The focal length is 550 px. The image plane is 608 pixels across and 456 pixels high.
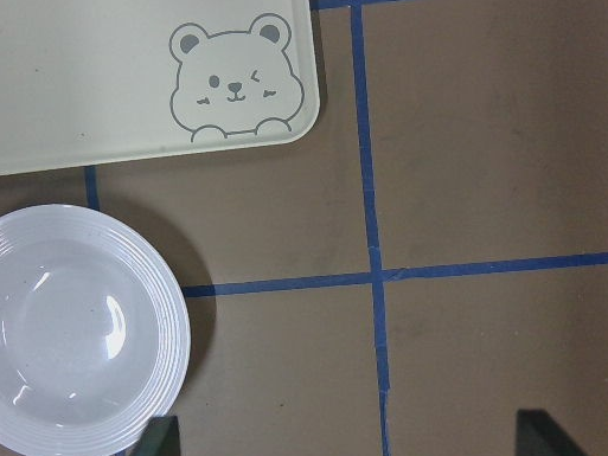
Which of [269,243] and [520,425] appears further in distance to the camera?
[269,243]

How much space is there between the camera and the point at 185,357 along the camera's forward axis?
473mm

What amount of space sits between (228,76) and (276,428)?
0.318 meters

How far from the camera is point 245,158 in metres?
0.481

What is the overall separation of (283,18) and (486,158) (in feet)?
0.690

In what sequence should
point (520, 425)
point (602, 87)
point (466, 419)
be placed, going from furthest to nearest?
point (466, 419)
point (602, 87)
point (520, 425)

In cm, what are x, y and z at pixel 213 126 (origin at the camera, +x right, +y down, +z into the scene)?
(-7.8, -8.9, 47.8)

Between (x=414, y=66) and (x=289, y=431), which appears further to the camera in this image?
(x=289, y=431)

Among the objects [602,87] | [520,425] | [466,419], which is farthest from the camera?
[466,419]

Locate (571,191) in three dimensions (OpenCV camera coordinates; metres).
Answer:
(0.230, -0.032, 0.474)

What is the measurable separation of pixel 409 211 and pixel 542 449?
358 millimetres

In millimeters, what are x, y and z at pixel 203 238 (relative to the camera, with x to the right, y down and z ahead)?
(-89, 9, 490)

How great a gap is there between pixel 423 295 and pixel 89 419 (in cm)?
31.5

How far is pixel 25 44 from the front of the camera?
1.565ft

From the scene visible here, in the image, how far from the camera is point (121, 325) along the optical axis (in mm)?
491

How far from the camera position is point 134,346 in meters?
0.489

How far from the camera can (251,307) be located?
494mm

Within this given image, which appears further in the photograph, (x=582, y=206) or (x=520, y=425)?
(x=582, y=206)

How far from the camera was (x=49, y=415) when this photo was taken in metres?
0.486

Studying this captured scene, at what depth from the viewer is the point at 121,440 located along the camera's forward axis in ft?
1.585

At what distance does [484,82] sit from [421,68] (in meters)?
0.055

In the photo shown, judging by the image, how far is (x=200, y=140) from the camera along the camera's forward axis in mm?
480

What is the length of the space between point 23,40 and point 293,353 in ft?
1.189
